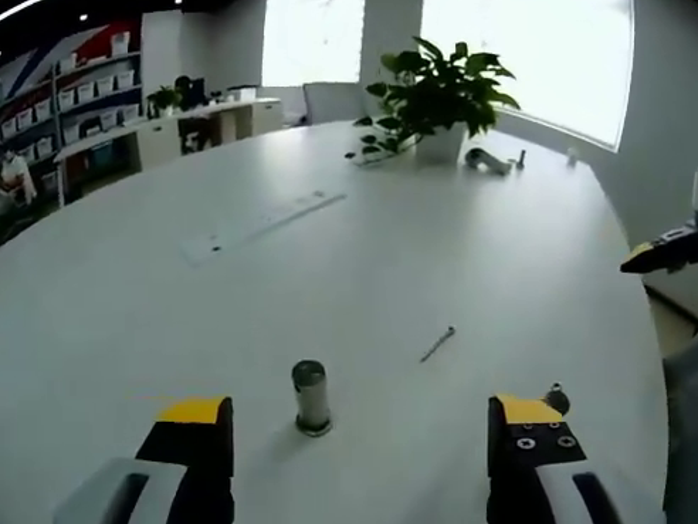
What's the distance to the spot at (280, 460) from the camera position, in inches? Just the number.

6.5

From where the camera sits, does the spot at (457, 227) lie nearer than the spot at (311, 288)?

No

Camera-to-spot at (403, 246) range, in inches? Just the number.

15.6

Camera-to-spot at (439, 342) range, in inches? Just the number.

10.2

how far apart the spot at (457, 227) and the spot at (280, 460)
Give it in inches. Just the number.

16.0

